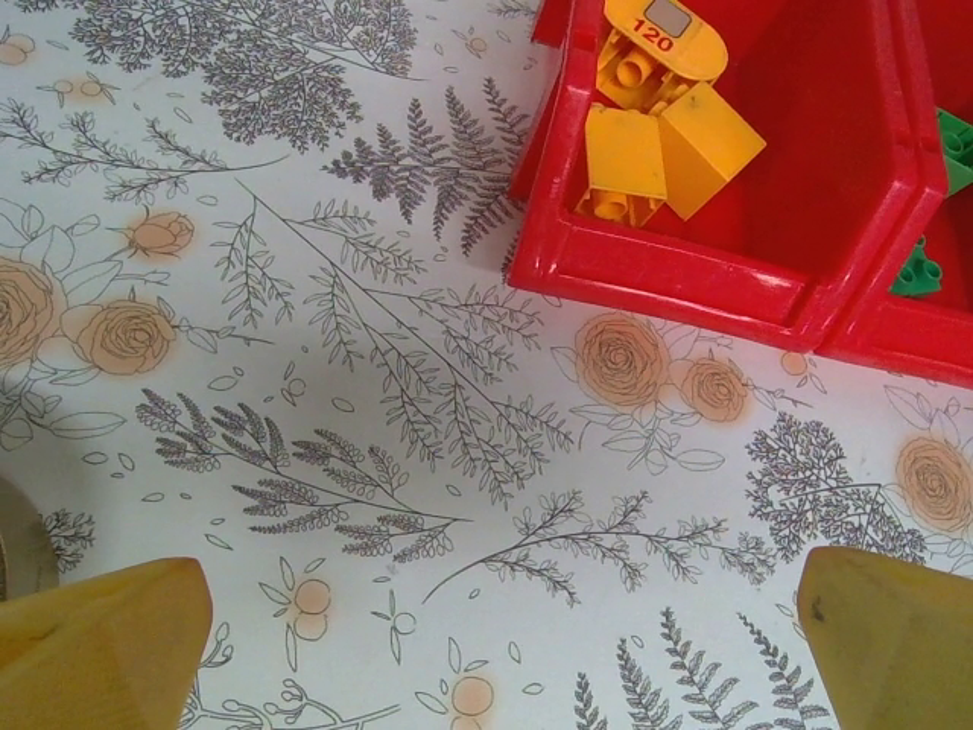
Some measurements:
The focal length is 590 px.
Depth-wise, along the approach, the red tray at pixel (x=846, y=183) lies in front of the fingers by 0.147 m.
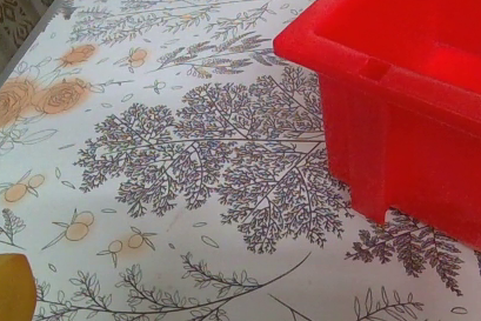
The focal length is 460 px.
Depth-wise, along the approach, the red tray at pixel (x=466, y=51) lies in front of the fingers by 0.150 m.
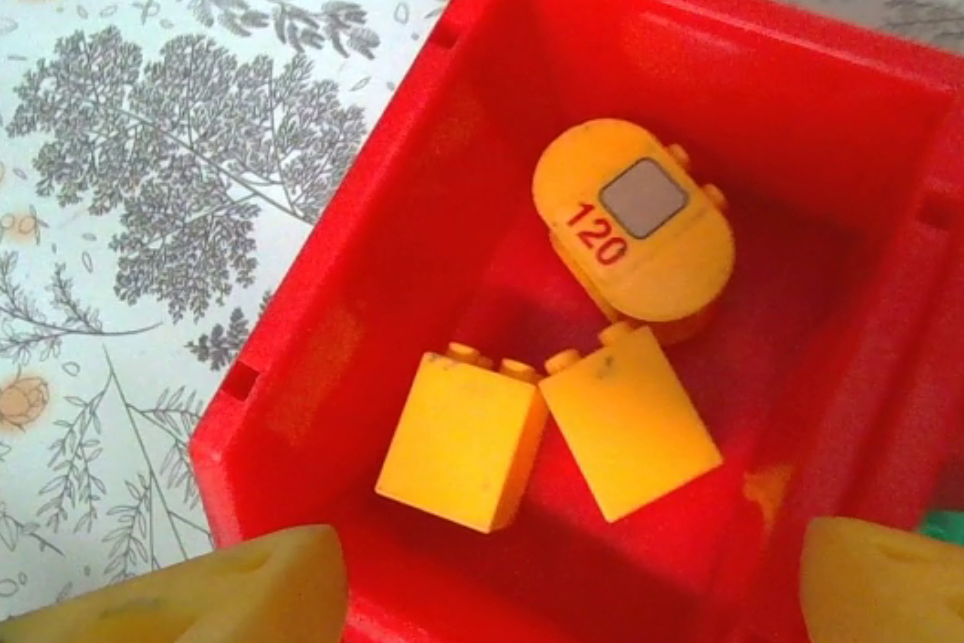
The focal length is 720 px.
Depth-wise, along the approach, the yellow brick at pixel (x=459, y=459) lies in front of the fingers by 0.076 m.
